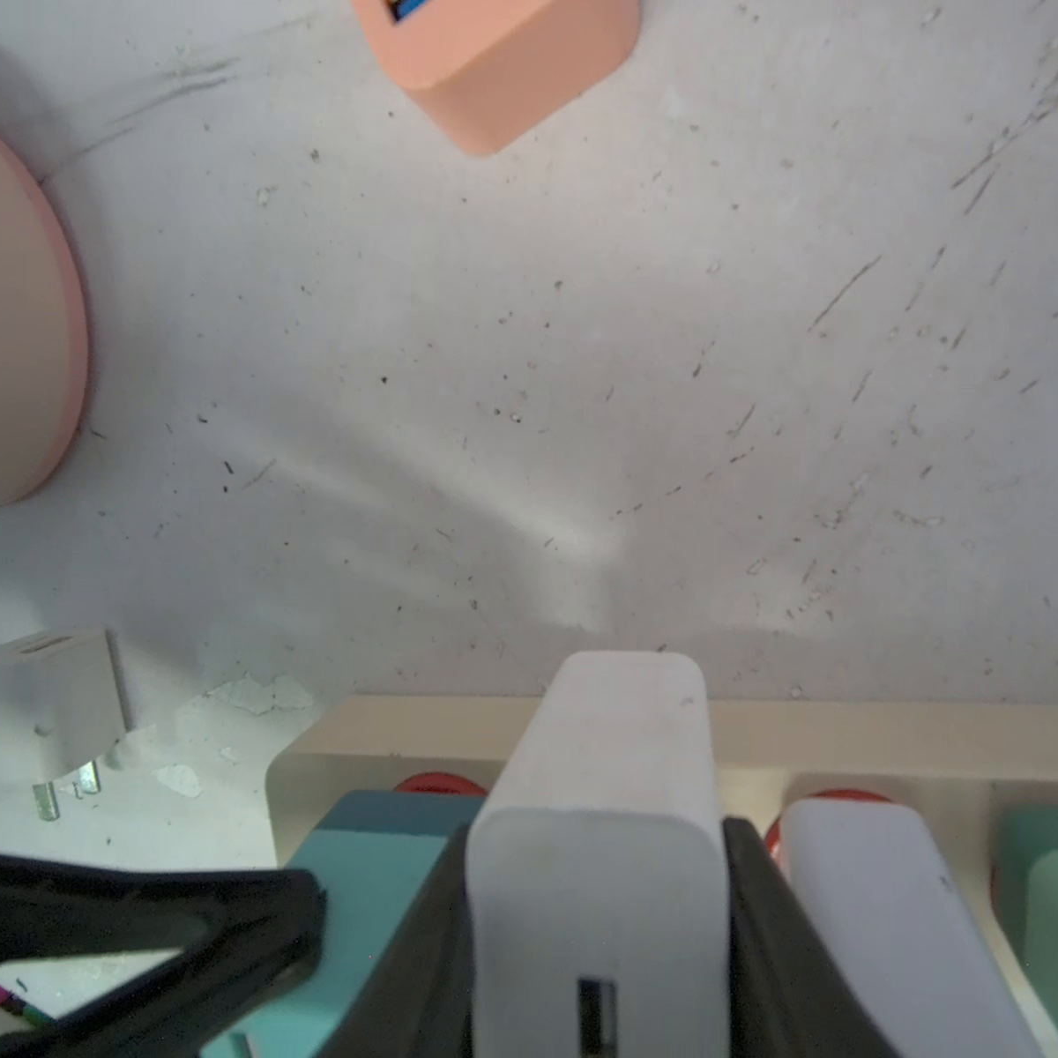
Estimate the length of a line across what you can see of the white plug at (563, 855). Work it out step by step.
Physical size ≈ 3.1 cm
Endpoints: (466, 855), (724, 855)
Apparent size = 724 − 466 = 258 px
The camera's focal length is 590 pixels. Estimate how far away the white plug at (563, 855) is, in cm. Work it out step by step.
Distance from the camera = focal length × physical size ÷ apparent size = 590 × 3.1 ÷ 258 = 7.1 cm
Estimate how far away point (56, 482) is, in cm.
16.8
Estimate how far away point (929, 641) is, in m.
0.134
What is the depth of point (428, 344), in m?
0.141
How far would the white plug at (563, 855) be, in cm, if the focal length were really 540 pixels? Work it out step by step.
Distance from the camera = focal length × physical size ÷ apparent size = 540 × 3.1 ÷ 258 = 6.5 cm
